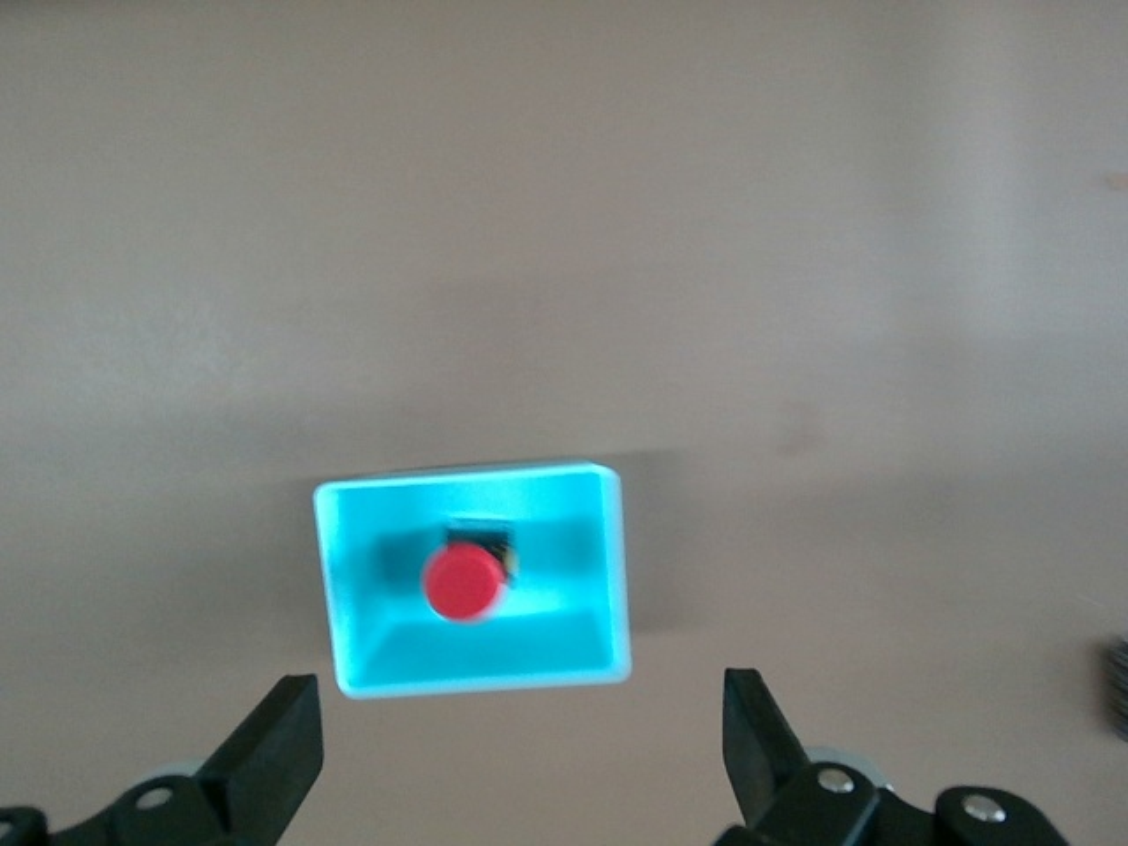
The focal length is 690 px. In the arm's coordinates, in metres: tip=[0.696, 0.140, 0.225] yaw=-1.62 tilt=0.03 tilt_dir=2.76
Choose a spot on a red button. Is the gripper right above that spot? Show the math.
Red button: pixel (464, 577)
Going straight down, the gripper lands at: (556, 491)
Gap right in the picture ≈ -0.042 m
Gap up in the picture ≈ -0.025 m
Picture right, in the arm's axes = (cos(yaw), sin(yaw)) = (cos(-1.62), sin(-1.62)) = (-0.049, -0.999)
Picture up, in the arm's axes = (-sin(yaw), cos(yaw)) = (0.999, -0.049)
Move = gap right × picture right + gap up × picture up = -0.042 × (-0.049, -0.999) + (-0.025) × (0.999, -0.049) = (-0.023, 0.043) m
New position = tip + move = (0.696, 0.140) + (-0.023, 0.043) = (0.673, 0.183) m
Distance to move = √((-0.023)² + 0.043²) = 0.049 m
Lined up (within 0.02 m)? 0.049 ≥ 0.02, so no
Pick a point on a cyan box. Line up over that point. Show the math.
Cyan box: pixel (557, 630)
Going straight down, the gripper lands at: (556, 491)
Gap right in the picture ≈ -0.001 m
Gap up in the picture ≈ -0.077 m
Picture right, in the arm's axes = (cos(yaw), sin(yaw)) = (cos(-1.62), sin(-1.62)) = (-0.049, -0.999)
Picture up, in the arm's axes = (-sin(yaw), cos(yaw)) = (0.999, -0.049)
Move = gap right × picture right + gap up × picture up = -0.001 × (-0.049, -0.999) + (-0.077) × (0.999, -0.049) = (-0.077, 0.005) m
New position = tip + move = (0.696, 0.140) + (-0.077, 0.005) = (0.619, 0.145) m
Distance to move = √((-0.077)² + 0.005²) = 0.077 m
Lined up already (within 0.02 m)? 0.077 ≥ 0.02, so no
